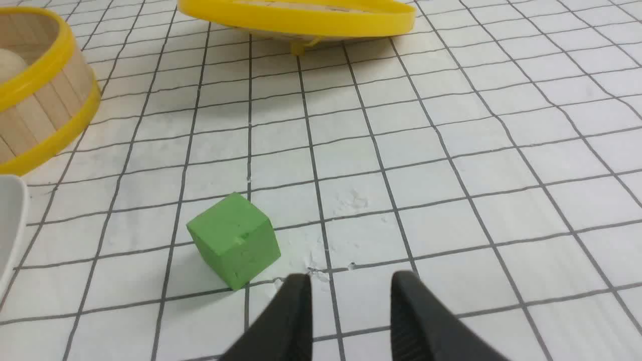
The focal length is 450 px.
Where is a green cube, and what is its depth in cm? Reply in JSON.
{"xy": [230, 229], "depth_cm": 25.0}
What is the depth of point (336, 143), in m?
0.356
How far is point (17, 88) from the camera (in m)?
0.341
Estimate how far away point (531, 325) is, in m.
0.231
